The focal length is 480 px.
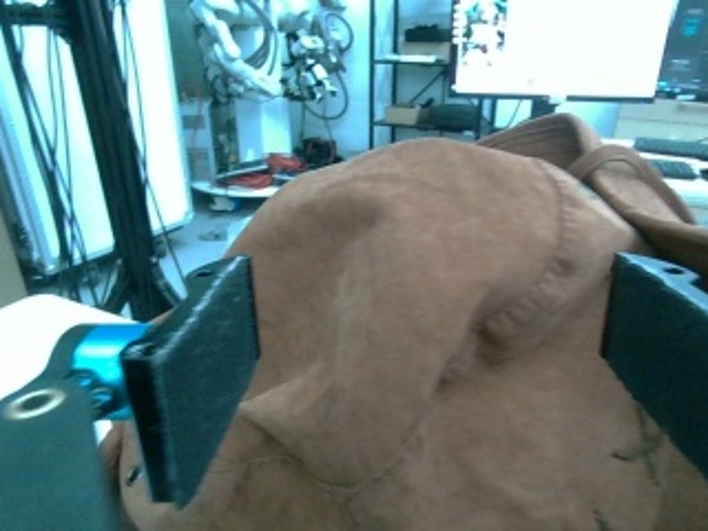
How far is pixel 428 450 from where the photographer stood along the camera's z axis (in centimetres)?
11.5

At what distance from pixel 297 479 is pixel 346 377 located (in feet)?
0.116

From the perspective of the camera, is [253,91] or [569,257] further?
[253,91]

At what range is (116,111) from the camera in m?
1.304

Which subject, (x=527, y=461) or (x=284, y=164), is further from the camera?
(x=284, y=164)

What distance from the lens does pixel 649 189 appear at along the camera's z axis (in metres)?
0.190

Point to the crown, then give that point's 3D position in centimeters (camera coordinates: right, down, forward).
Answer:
(432, 275), at (2.0, 0.3, 12.0)

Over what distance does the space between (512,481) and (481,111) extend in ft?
10.140

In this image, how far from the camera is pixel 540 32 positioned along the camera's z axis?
142.9 centimetres

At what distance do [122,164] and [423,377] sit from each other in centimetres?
142.8

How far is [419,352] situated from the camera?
0.369 ft

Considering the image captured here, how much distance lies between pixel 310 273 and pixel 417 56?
10.624ft

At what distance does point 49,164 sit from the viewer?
1226 millimetres

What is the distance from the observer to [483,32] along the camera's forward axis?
4.883ft

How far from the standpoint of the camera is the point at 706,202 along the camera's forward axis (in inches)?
42.72

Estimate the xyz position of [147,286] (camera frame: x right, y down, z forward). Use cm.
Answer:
(-61.8, 6.3, 147.5)

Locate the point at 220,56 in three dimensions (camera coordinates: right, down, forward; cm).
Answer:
(-72.3, -113.7, 264.5)

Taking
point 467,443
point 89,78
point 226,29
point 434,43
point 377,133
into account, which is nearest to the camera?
point 467,443
